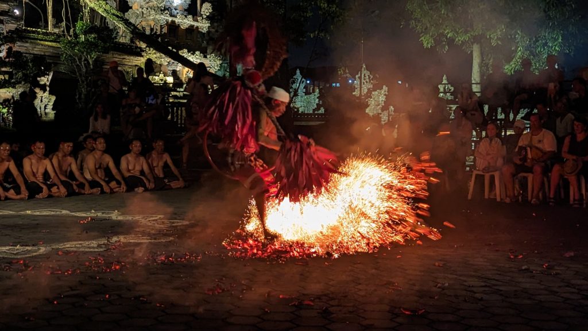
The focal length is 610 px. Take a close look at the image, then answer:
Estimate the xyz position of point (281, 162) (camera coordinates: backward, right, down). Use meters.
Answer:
(-7.19, -0.15, -0.03)

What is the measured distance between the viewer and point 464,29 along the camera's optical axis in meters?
23.7

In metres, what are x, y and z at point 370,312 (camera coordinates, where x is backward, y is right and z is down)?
(-4.52, 0.57, 1.09)

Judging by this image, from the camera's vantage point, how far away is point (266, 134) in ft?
24.1

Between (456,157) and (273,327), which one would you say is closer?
(273,327)

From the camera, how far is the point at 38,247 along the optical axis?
695 cm

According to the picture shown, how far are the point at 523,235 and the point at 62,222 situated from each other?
6.55 meters

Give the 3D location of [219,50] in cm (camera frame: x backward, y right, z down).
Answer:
(-736, -90, -139)

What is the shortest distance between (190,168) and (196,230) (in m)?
7.41

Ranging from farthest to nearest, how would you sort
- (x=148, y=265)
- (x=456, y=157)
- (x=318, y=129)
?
(x=318, y=129)
(x=456, y=157)
(x=148, y=265)

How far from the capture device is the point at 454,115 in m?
14.5

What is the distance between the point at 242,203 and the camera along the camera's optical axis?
38.1ft

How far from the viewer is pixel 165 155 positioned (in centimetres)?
1393

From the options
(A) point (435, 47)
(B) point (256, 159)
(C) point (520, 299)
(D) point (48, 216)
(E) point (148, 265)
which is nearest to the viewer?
(C) point (520, 299)

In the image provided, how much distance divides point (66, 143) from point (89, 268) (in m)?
7.23

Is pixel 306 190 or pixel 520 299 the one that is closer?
pixel 520 299

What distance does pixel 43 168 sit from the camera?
1198 cm

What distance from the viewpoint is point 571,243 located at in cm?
771

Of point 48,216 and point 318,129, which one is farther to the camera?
point 318,129

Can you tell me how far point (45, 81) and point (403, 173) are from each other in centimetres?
1530

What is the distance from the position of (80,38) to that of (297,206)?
18471 millimetres

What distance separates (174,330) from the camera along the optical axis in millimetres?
4090

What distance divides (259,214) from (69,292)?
2.97 meters
